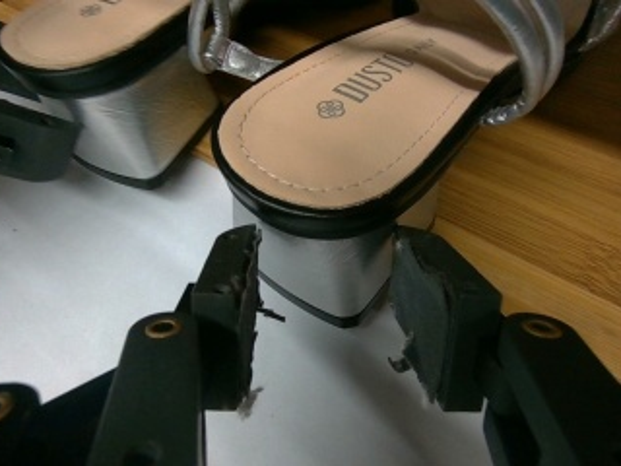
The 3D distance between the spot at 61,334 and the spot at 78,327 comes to 7 millimeters.
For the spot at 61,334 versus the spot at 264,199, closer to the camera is the spot at 264,199.
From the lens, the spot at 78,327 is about 144 millimeters away.
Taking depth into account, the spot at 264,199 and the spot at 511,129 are 129 millimeters apart.
